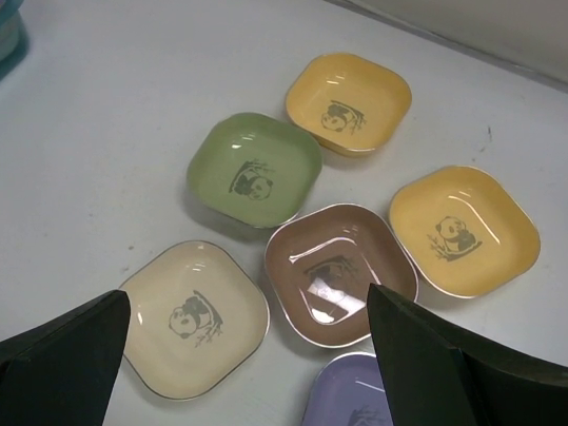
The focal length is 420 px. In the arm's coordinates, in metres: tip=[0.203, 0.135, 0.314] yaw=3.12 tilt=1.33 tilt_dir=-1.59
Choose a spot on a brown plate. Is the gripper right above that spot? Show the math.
Brown plate: pixel (339, 273)
Spot straight below the gripper: (263, 393)
Error right in the image ≈ 0.085 m
Error up in the image ≈ 0.124 m
Image right, in the arm's axes = (cos(yaw), sin(yaw)) = (cos(3.12), sin(3.12)) = (-1.000, 0.022)
Image up, in the arm's axes = (-sin(yaw), cos(yaw)) = (-0.022, -1.000)
Move = error right × image right + error up × image up = 0.085 × (-1.000, 0.022) + 0.124 × (-0.022, -1.000) = (-0.088, -0.122) m
New position = tip + move = (0.203, 0.135) + (-0.088, -0.122) = (0.115, 0.013) m
Distance to move = √((-0.088)² + (-0.122)²) = 0.150 m
Lined up (within 0.02 m)? 0.150 ≥ 0.02, so no
